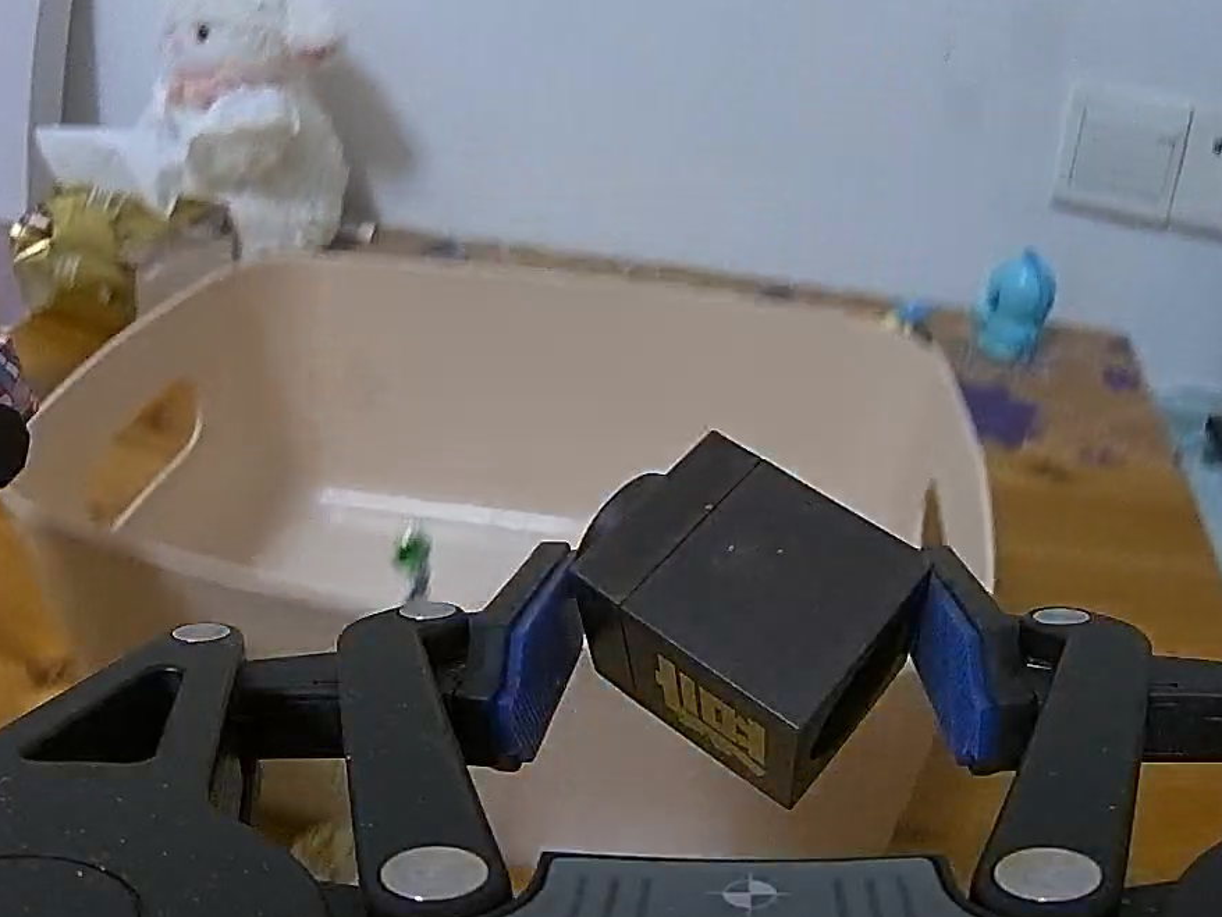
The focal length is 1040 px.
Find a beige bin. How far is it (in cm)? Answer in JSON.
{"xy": [372, 394], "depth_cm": 43.3}
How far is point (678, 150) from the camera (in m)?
0.724
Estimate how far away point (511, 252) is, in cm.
75.0
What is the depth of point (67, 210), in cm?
58.0
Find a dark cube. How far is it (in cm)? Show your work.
Position in the image: (742, 601)
Edge pixels: (607, 509), (877, 696)
Size in pixels = √((877 − 607)² + (696 − 509)²) = 328 px
Actual size ≈ 4.0 cm
Depth = focal length × actual size ÷ size in pixels = 1040 × 4.0 ÷ 328 = 12.7 cm
